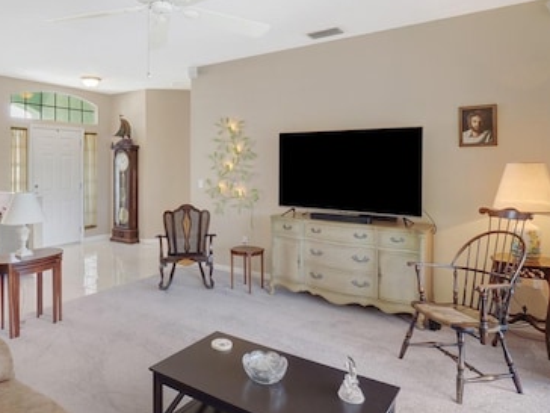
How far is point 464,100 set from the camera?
3.95 meters

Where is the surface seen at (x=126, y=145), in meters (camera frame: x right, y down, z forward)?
(-2.55, -1.03, 6.80)

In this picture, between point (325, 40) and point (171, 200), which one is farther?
point (171, 200)

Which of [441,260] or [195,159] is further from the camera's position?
[195,159]

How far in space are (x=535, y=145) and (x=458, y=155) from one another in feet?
1.79

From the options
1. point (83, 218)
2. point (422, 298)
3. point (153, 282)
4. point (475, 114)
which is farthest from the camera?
point (83, 218)

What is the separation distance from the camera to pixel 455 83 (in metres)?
3.98

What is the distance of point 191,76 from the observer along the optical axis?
539cm

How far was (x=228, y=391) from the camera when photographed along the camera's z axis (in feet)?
6.11

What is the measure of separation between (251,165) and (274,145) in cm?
39

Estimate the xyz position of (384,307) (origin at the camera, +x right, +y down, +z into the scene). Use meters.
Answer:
(0.91, 0.87, 3.97)

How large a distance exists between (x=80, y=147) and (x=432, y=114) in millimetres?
5520

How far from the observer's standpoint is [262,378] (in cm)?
195

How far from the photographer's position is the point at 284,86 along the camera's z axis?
4.81 m

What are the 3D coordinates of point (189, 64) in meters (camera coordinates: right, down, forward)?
(-1.12, -1.83, 5.19)

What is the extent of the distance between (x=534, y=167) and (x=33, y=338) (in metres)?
3.94

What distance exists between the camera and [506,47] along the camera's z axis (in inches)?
147

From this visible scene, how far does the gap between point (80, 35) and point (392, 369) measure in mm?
3953

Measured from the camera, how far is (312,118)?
4.68 meters

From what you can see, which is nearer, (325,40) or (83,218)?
(325,40)

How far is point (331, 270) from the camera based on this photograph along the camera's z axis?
4193 millimetres

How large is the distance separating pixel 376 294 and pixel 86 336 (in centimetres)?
249

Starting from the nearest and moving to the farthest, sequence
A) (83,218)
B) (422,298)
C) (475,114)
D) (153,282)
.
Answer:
(422,298) → (475,114) → (153,282) → (83,218)
